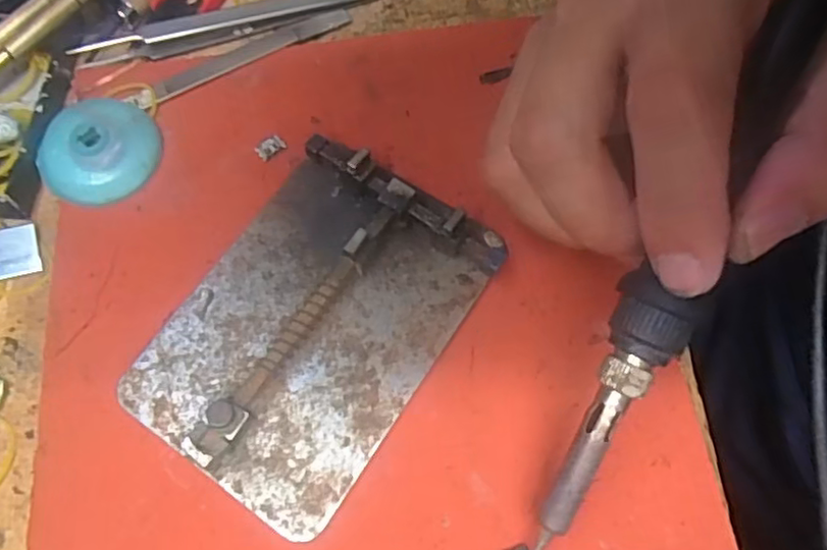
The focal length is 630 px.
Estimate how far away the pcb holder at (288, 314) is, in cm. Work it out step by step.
Edge pixels: (424, 190), (208, 477)
Physical span ≈ 11.6 cm
Span in the image = sqrt((424 - 208)^2 + (477 - 190)^2) = 359 px
Depth = focal length * physical span / span in the image = 630 * 11.6 / 359 = 20.4 cm
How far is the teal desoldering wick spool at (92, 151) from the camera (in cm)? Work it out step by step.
Edge pixels: (37, 151), (163, 151)
Physical span ≈ 4.7 cm
Span in the image = 163 - 37 = 126 px
Depth = focal length * physical span / span in the image = 630 * 4.7 / 126 = 23.5 cm
